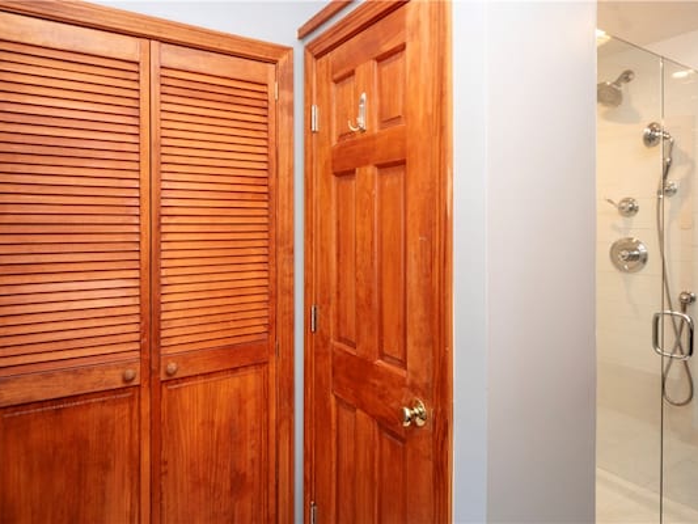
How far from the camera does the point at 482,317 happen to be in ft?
3.34

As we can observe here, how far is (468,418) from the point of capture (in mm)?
1064

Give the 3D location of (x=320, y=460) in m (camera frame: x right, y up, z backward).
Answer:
(-0.11, -0.72, -1.65)

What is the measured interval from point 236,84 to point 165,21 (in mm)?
277

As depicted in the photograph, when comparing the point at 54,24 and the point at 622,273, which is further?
the point at 622,273

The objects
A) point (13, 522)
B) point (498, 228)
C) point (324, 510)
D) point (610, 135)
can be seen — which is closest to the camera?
point (498, 228)

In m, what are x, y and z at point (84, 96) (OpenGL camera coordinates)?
(-0.78, 0.49, -1.32)

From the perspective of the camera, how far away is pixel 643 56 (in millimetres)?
2268

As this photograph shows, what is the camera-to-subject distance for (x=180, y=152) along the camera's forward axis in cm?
146

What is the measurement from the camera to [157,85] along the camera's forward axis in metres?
1.42

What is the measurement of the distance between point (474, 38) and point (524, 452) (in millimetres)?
953

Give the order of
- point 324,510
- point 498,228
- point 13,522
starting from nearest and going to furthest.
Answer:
1. point 498,228
2. point 13,522
3. point 324,510

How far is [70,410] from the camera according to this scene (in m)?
1.33

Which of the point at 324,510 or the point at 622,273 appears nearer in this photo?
the point at 324,510

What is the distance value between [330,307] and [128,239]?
2.23 ft

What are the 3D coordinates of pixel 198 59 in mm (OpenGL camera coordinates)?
(-497, 667, -1490)

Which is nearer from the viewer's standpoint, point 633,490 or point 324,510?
point 324,510

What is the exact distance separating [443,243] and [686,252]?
180 cm

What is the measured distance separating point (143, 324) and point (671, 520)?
264cm

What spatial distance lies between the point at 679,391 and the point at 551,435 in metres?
1.67

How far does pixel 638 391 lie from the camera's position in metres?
2.47

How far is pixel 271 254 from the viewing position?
1.65 metres

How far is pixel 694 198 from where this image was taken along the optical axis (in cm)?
219
